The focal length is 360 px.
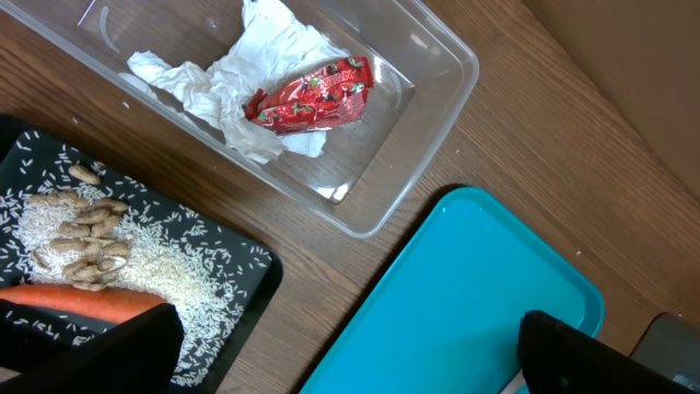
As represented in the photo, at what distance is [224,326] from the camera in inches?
14.31

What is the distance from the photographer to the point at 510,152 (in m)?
0.427

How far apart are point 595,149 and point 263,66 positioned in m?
0.424

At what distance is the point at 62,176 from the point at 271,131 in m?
0.192

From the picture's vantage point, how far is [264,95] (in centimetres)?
31.8

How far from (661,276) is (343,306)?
18.69 inches

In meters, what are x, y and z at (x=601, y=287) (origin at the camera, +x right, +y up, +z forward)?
(0.344, -0.123, 0.487)

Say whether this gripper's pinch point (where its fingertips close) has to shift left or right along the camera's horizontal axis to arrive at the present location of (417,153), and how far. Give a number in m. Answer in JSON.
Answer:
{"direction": "right", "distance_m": 0.057}

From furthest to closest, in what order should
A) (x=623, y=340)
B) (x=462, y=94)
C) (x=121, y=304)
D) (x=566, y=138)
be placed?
(x=623, y=340)
(x=566, y=138)
(x=121, y=304)
(x=462, y=94)

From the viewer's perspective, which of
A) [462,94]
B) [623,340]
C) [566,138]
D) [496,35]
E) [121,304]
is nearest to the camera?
[462,94]

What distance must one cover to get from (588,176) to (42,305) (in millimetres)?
615

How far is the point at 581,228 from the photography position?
0.467 meters

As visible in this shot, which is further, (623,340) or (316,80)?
(623,340)

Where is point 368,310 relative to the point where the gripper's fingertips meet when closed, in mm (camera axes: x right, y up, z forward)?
(19, -93, 307)

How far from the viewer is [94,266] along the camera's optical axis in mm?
319

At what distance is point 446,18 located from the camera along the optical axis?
0.389 metres

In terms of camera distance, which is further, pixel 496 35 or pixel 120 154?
pixel 496 35

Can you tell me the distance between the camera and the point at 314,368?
399 millimetres

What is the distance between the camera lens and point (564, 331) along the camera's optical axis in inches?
3.10

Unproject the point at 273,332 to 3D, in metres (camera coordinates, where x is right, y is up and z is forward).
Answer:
(-0.085, -0.144, 0.382)

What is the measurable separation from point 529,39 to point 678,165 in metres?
0.277

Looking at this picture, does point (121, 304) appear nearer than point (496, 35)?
Yes

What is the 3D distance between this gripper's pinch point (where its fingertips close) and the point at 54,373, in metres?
0.061

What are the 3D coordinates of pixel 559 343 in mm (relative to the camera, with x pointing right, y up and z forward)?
(46, -32, 78)

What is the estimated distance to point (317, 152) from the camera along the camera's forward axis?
1.193ft

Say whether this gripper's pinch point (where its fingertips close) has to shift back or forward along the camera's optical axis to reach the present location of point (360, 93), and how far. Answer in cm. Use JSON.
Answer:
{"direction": "forward", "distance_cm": 23.1}

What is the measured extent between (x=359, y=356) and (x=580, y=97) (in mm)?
417
